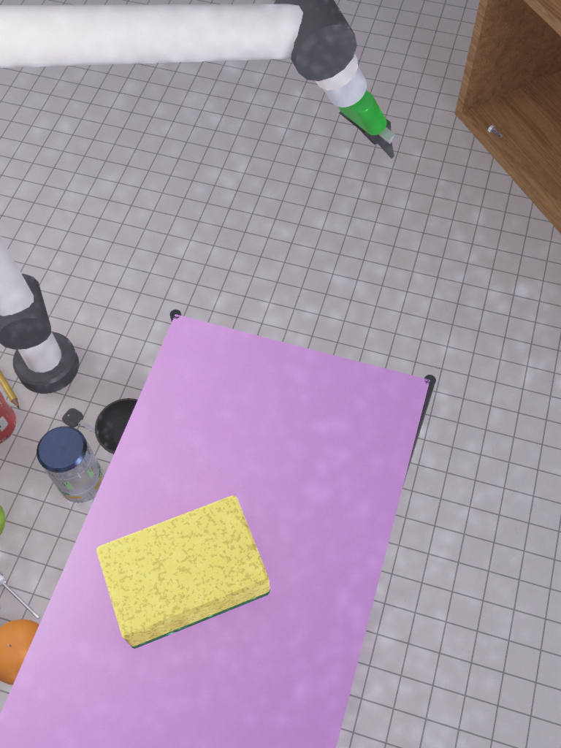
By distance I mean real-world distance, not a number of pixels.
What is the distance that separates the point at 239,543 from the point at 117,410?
73.3 centimetres

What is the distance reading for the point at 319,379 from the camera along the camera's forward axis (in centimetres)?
62.5

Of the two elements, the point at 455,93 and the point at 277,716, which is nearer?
the point at 277,716

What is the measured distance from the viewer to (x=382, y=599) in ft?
3.638

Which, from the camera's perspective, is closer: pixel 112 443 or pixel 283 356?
pixel 283 356

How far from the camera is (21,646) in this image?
101.8 cm

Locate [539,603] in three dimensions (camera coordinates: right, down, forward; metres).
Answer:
(0.343, 0.304, 1.103)

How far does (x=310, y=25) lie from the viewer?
0.877 metres

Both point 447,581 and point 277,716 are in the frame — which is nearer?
point 277,716

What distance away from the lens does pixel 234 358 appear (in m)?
0.635

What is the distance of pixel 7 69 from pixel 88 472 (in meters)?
0.909

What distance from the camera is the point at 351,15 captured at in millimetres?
1663

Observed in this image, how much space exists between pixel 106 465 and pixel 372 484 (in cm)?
70.2

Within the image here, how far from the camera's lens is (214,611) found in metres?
0.529

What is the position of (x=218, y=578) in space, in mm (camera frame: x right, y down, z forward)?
(-39, 127, 520)

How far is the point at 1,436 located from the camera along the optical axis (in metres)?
1.209

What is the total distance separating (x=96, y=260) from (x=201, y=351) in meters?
0.804
